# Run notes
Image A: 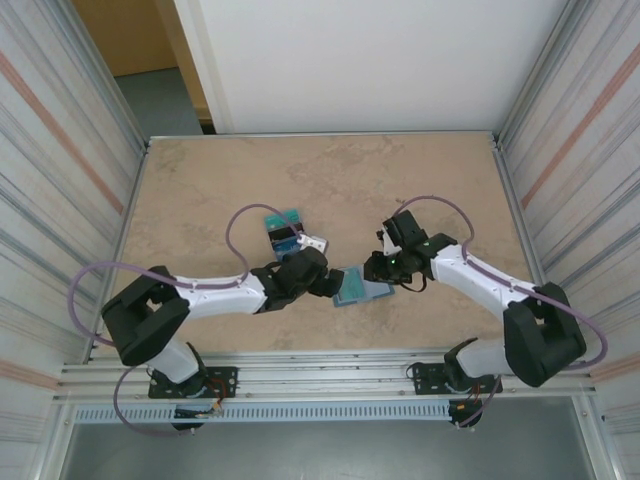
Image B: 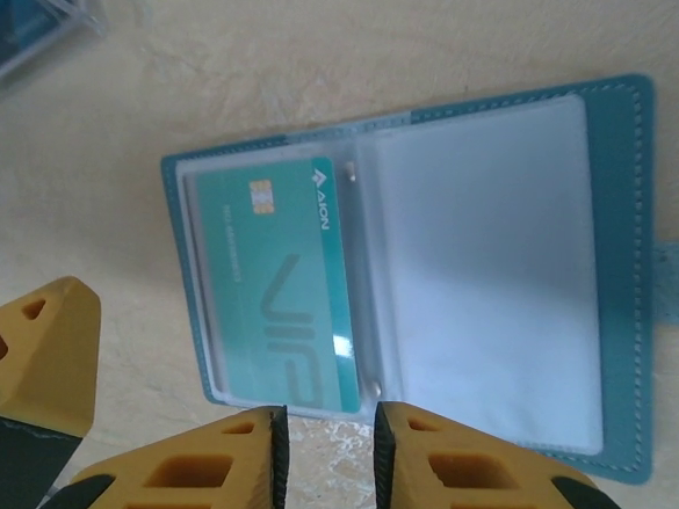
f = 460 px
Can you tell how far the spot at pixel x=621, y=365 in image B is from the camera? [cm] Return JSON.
{"estimate_cm": 12.0}
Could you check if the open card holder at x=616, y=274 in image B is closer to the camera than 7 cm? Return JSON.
{"estimate": false}
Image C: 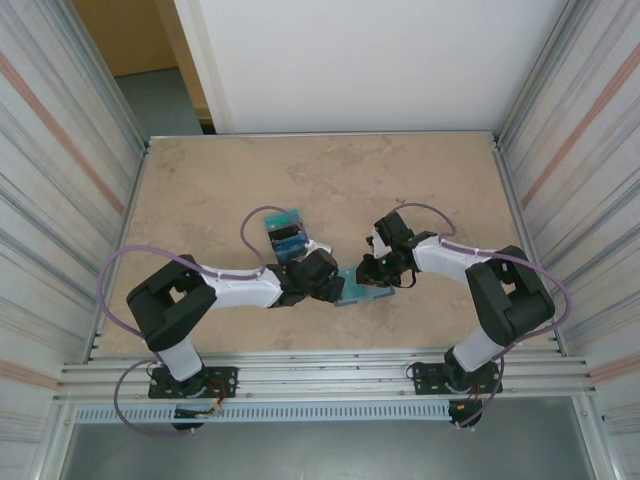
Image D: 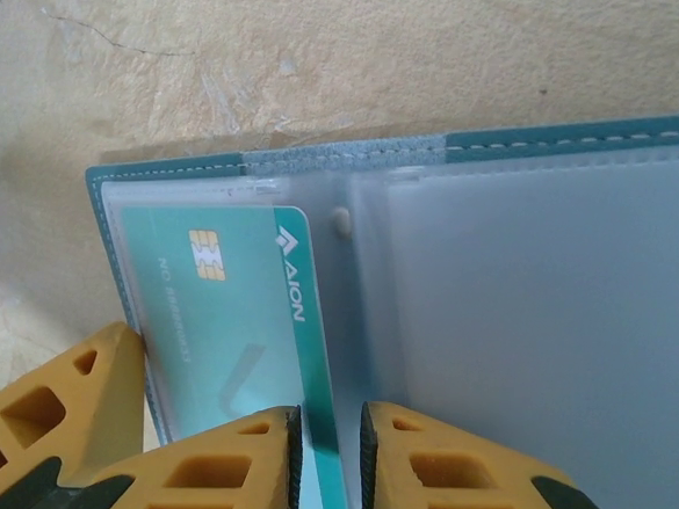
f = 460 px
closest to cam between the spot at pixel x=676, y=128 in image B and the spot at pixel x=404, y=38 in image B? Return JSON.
{"estimate": "spot at pixel x=676, y=128 in image B"}
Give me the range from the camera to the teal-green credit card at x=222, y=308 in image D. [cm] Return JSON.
{"estimate_cm": 10.1}
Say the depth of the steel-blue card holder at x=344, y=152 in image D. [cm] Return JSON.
{"estimate_cm": 8.5}
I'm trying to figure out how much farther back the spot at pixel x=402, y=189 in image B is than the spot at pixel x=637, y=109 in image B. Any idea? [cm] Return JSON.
{"estimate_cm": 2.7}
